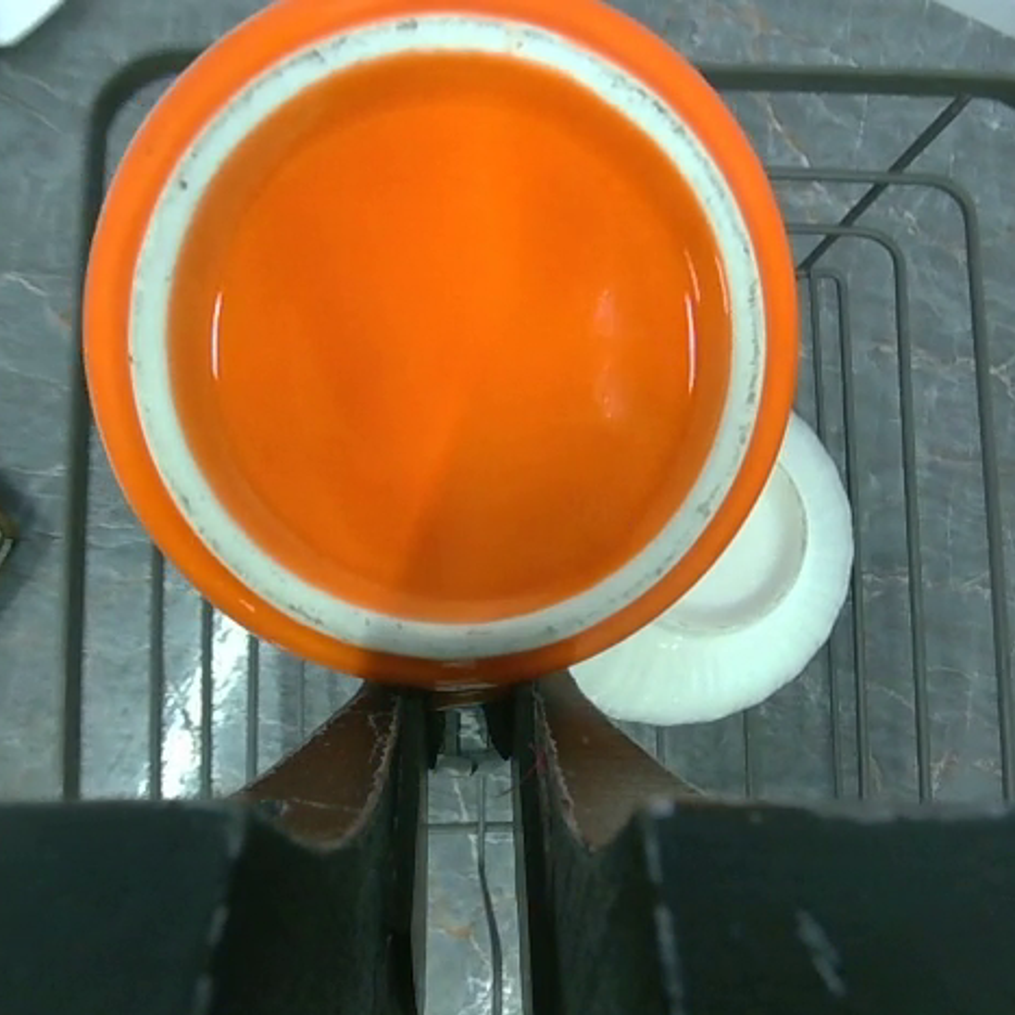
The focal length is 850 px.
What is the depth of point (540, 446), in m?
0.100
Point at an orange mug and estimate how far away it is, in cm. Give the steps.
Location: (442, 309)
Edges: (85, 344), (796, 344)
Apparent size = 796 − 85 = 711 px
Actual size ≈ 7.7 cm
Depth = focal length × actual size ÷ apparent size = 850 × 7.7 ÷ 711 = 9.2 cm
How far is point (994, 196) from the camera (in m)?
0.334
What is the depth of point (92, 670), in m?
0.301
